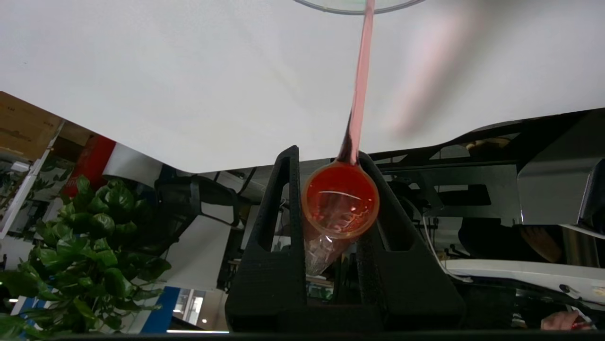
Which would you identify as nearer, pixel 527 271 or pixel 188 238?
pixel 527 271

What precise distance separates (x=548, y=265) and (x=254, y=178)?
7.676 ft

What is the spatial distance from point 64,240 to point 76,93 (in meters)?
1.90

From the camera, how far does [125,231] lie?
6.226 feet

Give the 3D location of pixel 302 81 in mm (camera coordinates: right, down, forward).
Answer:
(2, -64, 225)

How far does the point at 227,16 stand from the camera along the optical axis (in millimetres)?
182

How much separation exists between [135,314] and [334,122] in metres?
2.53

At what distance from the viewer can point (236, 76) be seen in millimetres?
234

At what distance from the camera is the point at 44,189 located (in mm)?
3160

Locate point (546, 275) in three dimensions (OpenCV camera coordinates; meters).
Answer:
(0.552, 0.240, 0.675)

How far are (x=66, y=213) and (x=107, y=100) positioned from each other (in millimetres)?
1996

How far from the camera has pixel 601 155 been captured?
9.59 inches

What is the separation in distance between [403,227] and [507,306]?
985 millimetres

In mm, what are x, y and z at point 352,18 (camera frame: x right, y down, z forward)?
(29, -82, 166)

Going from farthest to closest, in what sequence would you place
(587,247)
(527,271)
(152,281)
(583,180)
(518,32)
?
(152,281) → (587,247) → (527,271) → (583,180) → (518,32)

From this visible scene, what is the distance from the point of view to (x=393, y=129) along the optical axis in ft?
0.85

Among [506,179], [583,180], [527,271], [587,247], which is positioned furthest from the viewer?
[587,247]

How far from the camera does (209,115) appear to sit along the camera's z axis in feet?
0.99

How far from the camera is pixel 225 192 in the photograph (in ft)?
6.65

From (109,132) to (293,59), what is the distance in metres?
0.32

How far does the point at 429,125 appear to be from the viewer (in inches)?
9.51

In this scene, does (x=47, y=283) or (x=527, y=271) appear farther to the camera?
(x=47, y=283)

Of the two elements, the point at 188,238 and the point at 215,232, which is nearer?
the point at 188,238
